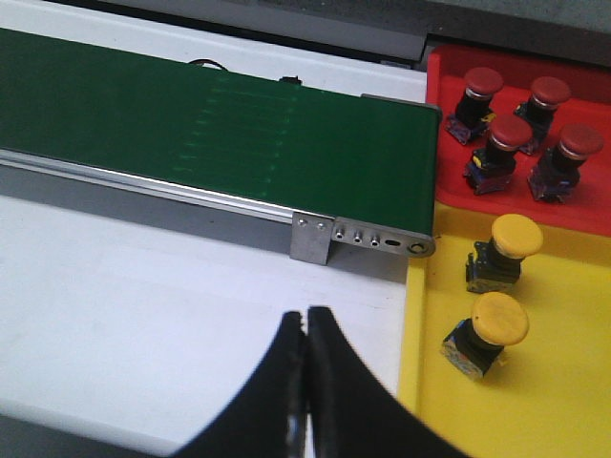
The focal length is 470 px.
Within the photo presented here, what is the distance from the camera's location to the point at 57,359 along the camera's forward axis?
0.361 metres

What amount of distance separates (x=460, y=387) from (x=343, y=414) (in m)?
0.334

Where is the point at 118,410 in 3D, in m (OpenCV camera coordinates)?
(-0.132, 0.139, 0.342)

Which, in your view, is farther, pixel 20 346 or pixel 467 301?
pixel 467 301

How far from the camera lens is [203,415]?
344 millimetres

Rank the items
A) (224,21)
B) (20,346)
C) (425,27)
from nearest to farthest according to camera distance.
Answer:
(20,346) → (425,27) → (224,21)

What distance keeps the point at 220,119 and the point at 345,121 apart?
11.4 centimetres

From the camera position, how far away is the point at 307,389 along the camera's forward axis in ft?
0.291

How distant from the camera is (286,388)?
78 mm

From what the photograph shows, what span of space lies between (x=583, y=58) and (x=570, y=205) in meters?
0.181

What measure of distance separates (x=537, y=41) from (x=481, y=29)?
0.063m

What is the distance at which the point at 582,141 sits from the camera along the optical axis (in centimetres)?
42.1

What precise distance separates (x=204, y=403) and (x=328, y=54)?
0.451m

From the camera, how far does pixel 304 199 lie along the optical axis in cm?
37.8

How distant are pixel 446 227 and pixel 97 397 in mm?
326

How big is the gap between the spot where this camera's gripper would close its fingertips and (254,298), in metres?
0.291

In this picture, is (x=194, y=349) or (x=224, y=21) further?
(x=224, y=21)

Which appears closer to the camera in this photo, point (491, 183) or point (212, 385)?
point (212, 385)

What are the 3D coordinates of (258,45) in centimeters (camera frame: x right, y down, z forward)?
(-5.7, -22.2, 60.8)

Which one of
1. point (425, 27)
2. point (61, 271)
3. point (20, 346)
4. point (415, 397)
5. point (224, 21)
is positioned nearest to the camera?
point (415, 397)

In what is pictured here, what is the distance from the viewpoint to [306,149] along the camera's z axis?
1.346 ft

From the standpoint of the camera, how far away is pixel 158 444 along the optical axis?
331mm

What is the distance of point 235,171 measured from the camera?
1.278 ft

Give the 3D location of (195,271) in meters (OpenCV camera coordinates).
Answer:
(-0.094, 0.047, 0.413)

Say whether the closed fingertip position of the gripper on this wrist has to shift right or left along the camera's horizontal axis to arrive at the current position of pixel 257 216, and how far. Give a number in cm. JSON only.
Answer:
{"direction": "left", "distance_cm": 4.0}

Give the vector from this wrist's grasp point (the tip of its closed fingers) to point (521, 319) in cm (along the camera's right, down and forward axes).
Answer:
(14.4, 3.6, 20.2)

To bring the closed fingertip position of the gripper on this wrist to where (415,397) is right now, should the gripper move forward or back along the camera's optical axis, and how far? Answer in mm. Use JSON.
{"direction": "forward", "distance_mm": 225}
